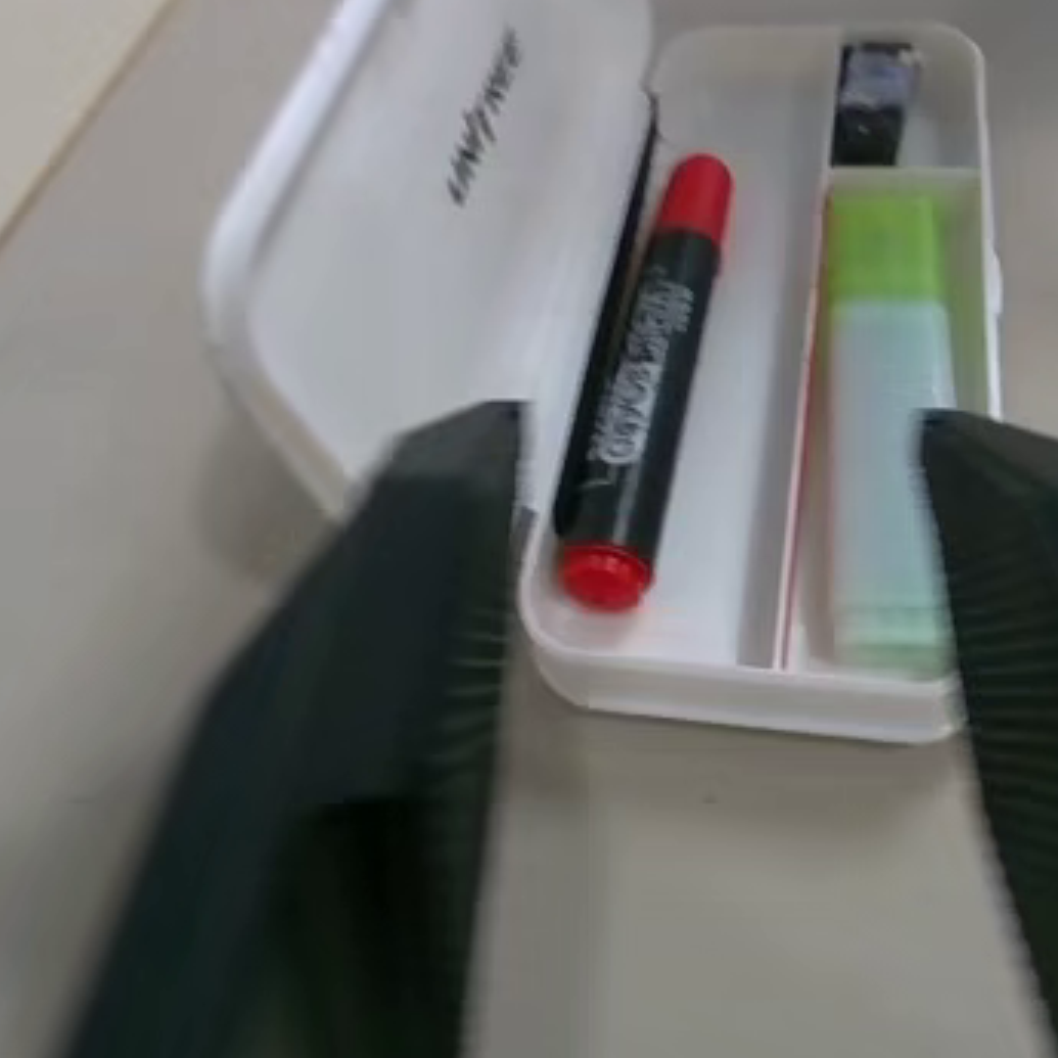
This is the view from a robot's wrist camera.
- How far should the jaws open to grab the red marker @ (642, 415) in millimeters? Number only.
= 15
